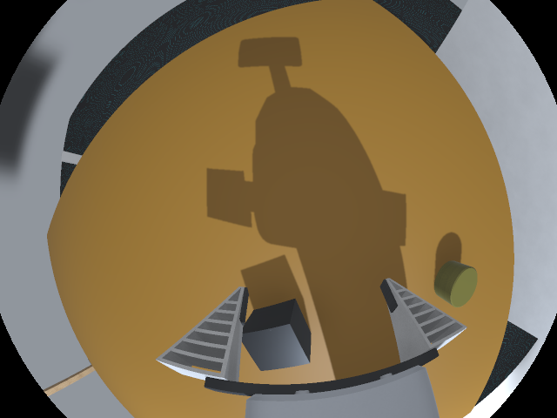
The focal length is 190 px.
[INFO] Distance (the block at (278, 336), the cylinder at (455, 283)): 15 centimeters
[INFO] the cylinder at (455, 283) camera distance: 9 centimeters
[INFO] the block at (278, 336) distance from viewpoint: 11 centimeters
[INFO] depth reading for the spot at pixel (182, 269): 17 centimeters
